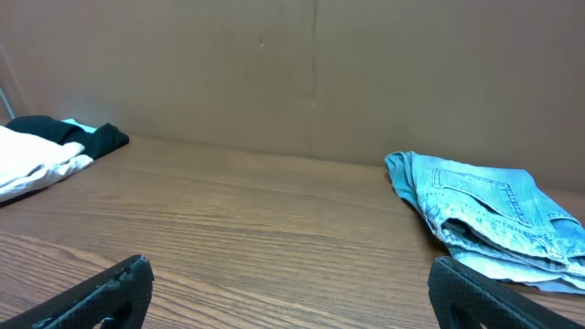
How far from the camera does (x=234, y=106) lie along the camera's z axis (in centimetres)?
63.8

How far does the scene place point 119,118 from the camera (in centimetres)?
74.3

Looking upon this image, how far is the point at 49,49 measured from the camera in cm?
69.8

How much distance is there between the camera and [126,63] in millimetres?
659

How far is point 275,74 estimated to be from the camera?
0.581 m

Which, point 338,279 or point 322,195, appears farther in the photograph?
point 322,195

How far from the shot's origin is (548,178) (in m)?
0.549

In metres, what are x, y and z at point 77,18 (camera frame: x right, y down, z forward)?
(-0.463, -0.315, 0.639)

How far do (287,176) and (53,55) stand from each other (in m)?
0.645

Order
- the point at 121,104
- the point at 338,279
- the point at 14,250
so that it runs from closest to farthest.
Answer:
the point at 338,279
the point at 14,250
the point at 121,104

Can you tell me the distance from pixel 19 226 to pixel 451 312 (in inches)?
21.01

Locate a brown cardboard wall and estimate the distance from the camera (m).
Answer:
(292, 74), 0.572 m

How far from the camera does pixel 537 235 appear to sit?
14.34 inches

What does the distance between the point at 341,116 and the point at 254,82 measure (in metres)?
0.188

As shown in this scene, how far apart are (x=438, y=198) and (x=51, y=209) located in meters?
0.569

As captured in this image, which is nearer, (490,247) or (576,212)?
(490,247)

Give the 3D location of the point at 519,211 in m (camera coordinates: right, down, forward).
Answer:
(0.333, 0.070, 0.426)

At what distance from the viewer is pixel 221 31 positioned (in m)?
0.567
